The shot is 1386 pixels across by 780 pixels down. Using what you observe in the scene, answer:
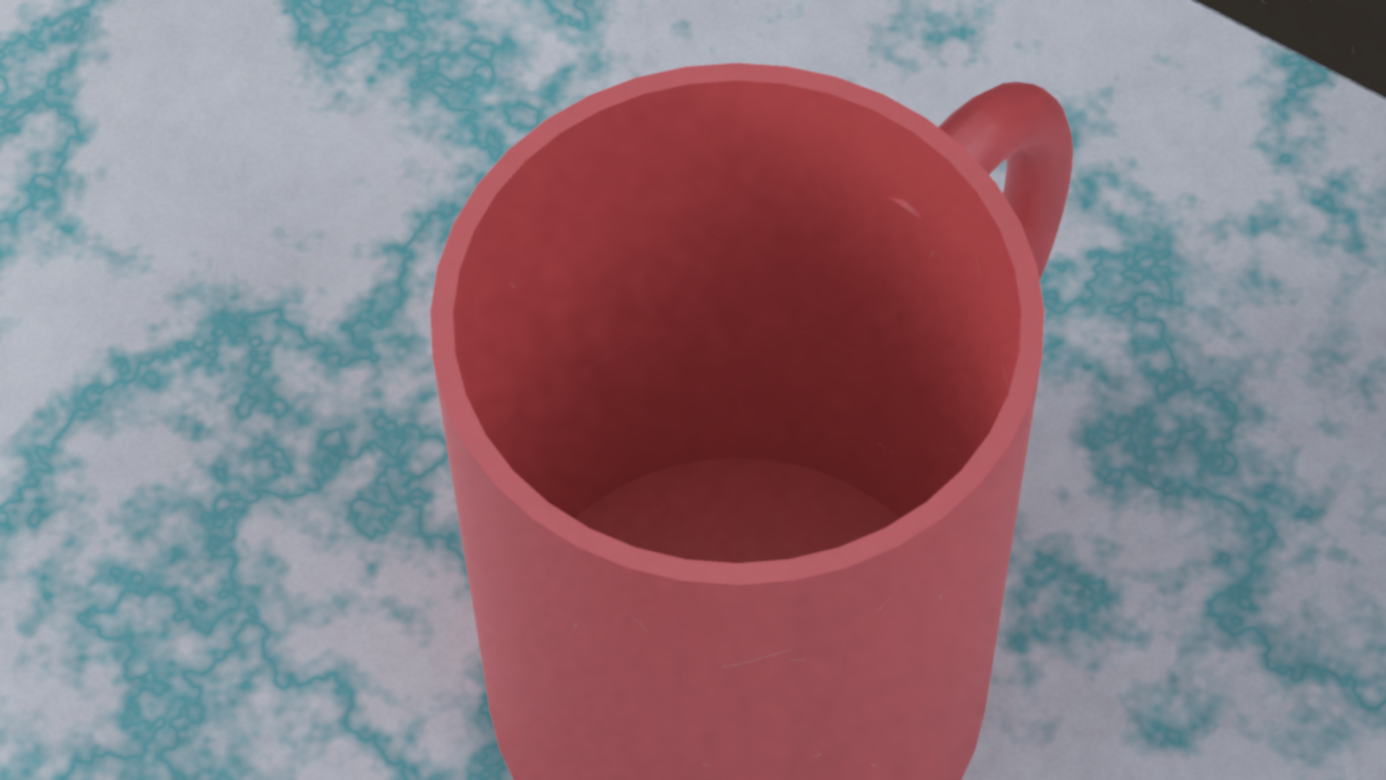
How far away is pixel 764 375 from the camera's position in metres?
0.50

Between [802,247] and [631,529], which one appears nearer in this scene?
[802,247]

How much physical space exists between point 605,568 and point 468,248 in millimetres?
50

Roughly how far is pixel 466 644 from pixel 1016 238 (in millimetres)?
136

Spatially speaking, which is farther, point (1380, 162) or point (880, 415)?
point (1380, 162)

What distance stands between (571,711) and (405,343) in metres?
0.11

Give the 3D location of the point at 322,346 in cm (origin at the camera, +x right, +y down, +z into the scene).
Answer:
(-6.3, -0.7, 53.6)

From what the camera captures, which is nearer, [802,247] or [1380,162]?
[802,247]

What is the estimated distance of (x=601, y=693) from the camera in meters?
0.43

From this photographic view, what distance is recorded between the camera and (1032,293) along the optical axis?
411mm

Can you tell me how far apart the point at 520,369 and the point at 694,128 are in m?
0.05

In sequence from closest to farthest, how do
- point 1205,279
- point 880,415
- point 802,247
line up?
1. point 802,247
2. point 880,415
3. point 1205,279

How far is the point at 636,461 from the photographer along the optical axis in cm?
51.3

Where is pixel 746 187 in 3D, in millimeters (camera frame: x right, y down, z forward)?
(8, -29, 451)

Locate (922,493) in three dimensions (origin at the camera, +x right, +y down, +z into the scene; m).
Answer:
(0.036, 0.016, 0.499)

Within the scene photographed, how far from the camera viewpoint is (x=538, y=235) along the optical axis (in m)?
0.44

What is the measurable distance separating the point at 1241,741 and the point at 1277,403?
63 mm

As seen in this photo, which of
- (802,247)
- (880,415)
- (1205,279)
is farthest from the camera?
(1205,279)

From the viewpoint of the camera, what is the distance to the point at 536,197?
431 mm

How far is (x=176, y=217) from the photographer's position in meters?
0.55

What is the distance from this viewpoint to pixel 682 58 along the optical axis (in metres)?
0.57

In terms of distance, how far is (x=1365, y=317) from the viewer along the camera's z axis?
1.760ft

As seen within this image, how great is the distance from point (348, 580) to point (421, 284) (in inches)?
2.29
